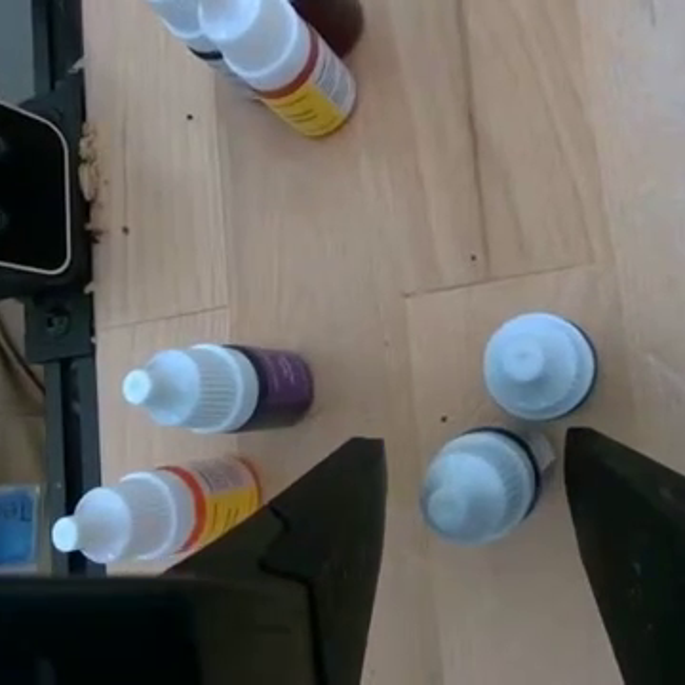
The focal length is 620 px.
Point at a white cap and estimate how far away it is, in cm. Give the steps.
Pixel: (193, 387)
Endpoints: (122, 389), (257, 389)
Size in pixels = 257 − 122 = 135 px
True size ≈ 2.6 cm
Distance from the camera = focal length × true size ÷ size in pixels = 620 × 2.6 ÷ 135 = 11.9 cm
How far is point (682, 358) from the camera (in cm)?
12.3
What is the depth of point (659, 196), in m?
0.127
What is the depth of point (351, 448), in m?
0.096
